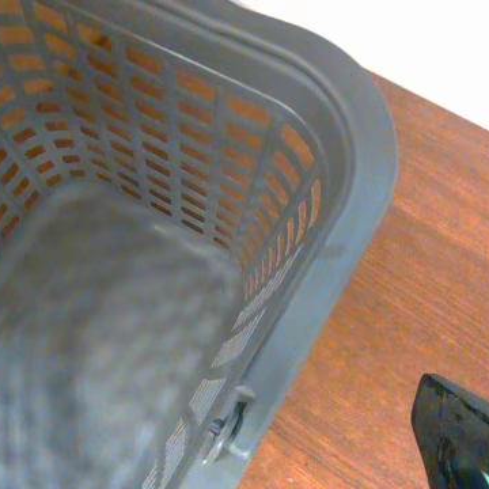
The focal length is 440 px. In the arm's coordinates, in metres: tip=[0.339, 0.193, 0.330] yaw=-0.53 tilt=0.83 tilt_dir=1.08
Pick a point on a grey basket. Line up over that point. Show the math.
Grey basket: at (169, 122)
Going straight down, the gripper lands at: (203, 408)
Error right in the image ≈ -0.027 m
Error up in the image ≈ 0.178 m
Image right, in the arm's axes = (cos(yaw), sin(yaw)) = (cos(-0.53), sin(-0.53)) = (0.863, -0.506)
Image up, in the arm's axes = (-sin(yaw), cos(yaw)) = (0.506, 0.863)
Move = error right × image right + error up × image up = -0.027 × (0.863, -0.506) + 0.178 × (0.506, 0.863) = (0.067, 0.167) m
Goal = tip + move = (0.339, 0.193) + (0.067, 0.167) = (0.406, 0.360) m
Length of the move = √(0.067² + 0.167²) = 0.180 m
Already lined up (within 0.02 m)? 0.180 ≥ 0.02, so no
